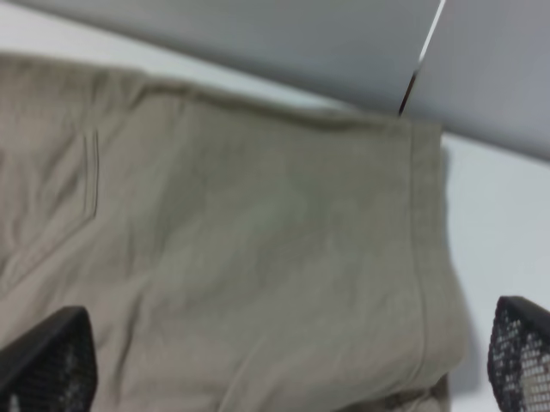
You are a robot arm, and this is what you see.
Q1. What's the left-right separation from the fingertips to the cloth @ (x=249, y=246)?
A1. Around 2.0 cm to the left.

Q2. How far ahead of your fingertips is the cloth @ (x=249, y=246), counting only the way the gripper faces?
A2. Roughly 21.8 cm ahead of the tips.

